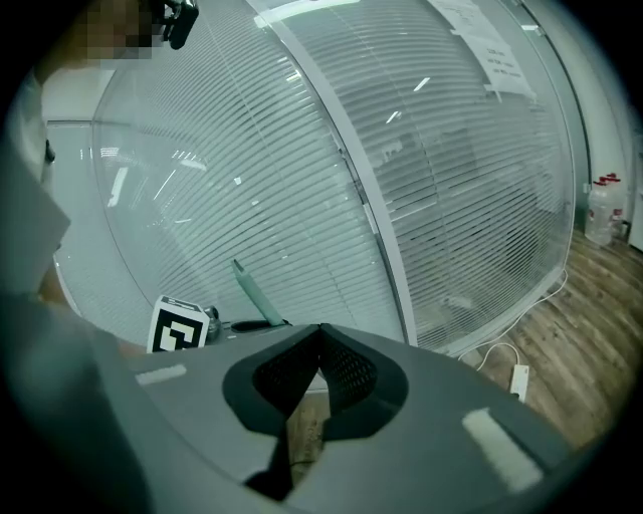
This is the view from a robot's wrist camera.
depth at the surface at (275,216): 38.2 centimetres.
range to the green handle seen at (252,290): 21.3 centimetres.
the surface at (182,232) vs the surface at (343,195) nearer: The surface at (343,195).
